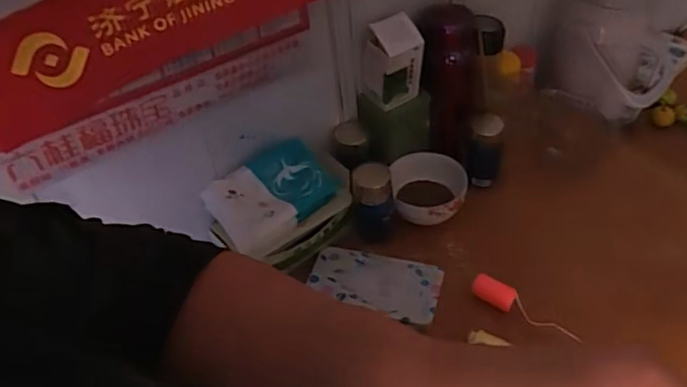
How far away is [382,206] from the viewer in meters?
0.756

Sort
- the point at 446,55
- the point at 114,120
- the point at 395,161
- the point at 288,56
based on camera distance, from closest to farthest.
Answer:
1. the point at 114,120
2. the point at 288,56
3. the point at 446,55
4. the point at 395,161

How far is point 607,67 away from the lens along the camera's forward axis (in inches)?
34.69

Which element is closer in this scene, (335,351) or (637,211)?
(335,351)

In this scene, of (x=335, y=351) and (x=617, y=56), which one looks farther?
(x=617, y=56)

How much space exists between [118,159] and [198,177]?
84 mm

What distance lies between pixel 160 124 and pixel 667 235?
0.641 m

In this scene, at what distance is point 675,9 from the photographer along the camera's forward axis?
1.261 metres

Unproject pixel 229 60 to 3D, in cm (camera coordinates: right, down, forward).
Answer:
(-11.5, -13.8, 63.7)

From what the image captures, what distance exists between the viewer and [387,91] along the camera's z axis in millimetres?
749

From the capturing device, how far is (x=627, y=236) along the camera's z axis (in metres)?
0.772

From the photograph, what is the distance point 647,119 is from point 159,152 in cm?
89.4

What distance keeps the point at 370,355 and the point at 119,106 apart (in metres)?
0.453

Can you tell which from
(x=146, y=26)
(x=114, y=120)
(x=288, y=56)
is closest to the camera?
(x=146, y=26)

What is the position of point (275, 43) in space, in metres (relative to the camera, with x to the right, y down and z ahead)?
(-0.070, -0.162, 0.655)

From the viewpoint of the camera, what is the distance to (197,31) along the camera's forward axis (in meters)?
0.584

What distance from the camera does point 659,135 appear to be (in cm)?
106.1

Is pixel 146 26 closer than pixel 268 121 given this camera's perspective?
Yes

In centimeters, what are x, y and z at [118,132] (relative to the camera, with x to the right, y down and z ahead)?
(-21.5, -6.0, 61.5)

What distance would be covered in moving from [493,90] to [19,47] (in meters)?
0.588

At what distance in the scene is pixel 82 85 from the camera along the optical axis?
0.535 m

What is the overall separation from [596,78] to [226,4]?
1.980 feet

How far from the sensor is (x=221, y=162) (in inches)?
28.23
